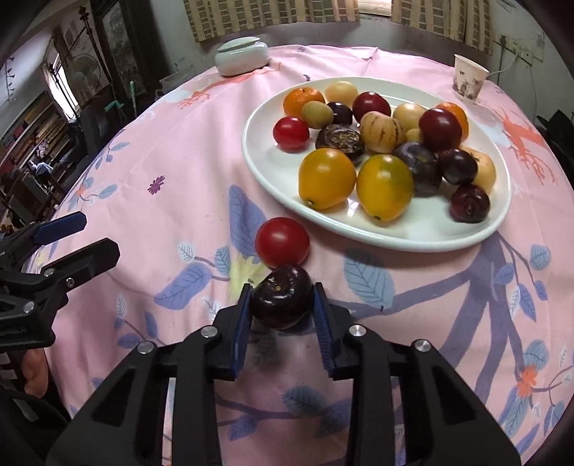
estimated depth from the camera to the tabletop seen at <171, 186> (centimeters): 20.8
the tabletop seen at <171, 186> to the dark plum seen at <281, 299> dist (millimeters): 178
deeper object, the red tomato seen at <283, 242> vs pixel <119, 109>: pixel <119, 109>
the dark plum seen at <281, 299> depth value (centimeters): 10.3
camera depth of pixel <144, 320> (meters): 0.130
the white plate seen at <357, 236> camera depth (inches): 4.2
